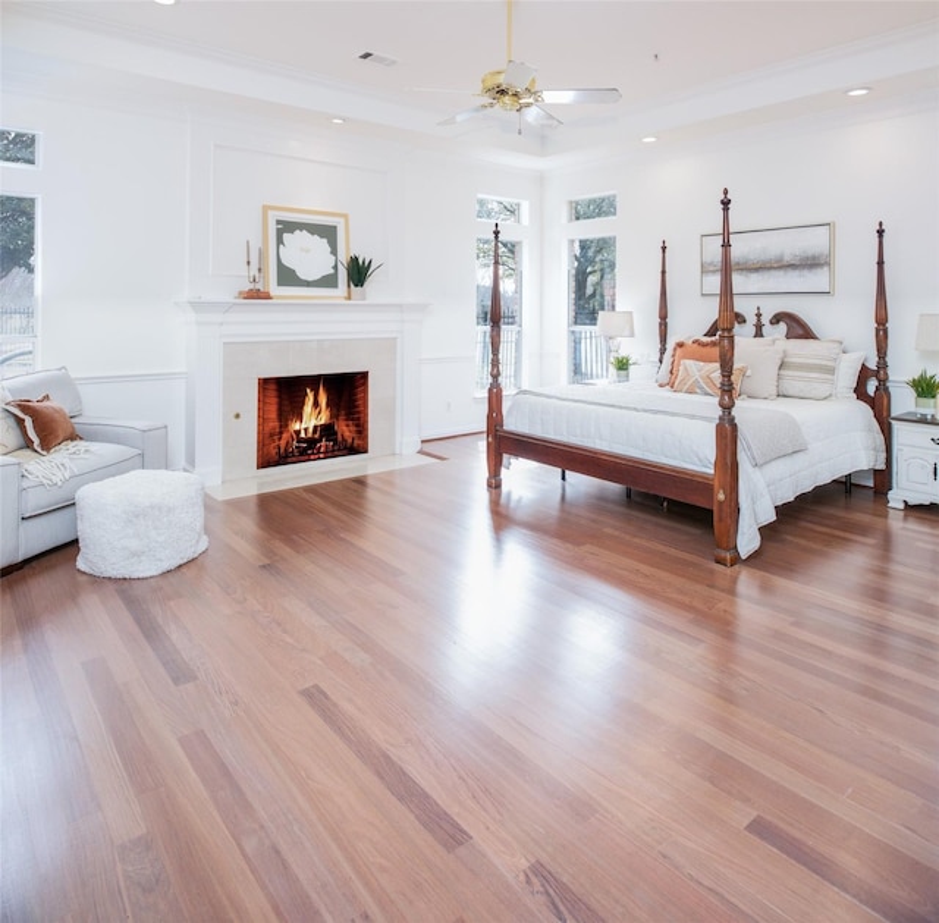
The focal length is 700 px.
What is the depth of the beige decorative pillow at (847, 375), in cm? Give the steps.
Edge pixels: (853, 351), (841, 398)
Physical size ≈ 36.2 cm
Size in the image = sqrt((853 - 841)^2 + (398 - 351)^2) = 49 px
Distance = focal length * physical size / size in the image = 700 * 36.2 / 49 = 517.1 cm
